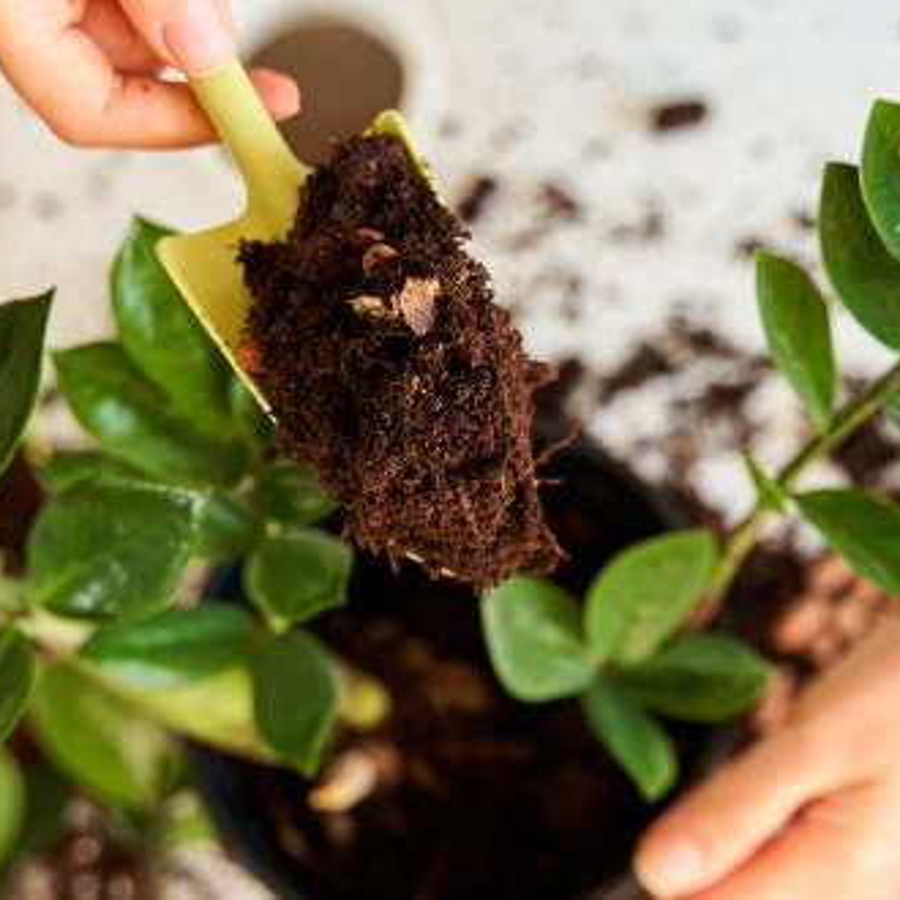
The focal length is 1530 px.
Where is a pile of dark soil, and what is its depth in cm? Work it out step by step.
Location: (399, 372)
Edges: (317, 170), (486, 585)
Apparent span = √((486 − 317)² + (585 − 170)²) = 448 px
Real span ≈ 9.6 cm
Distance = focal length × real span / apparent span = 1530 × 9.6 / 448 = 32.8 cm
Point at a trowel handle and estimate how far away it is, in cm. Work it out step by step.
Location: (255, 151)
Edges: (219, 66), (285, 233)
Apparent span = √((285 − 219)² + (233 − 66)²) = 180 px
Real span ≈ 4.4 cm
Distance = focal length × real span / apparent span = 1530 × 4.4 / 180 = 37.4 cm
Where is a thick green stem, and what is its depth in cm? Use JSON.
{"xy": [868, 407], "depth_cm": 40.7}
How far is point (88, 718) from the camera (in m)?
0.54
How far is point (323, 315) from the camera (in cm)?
32.8
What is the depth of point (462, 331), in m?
0.32
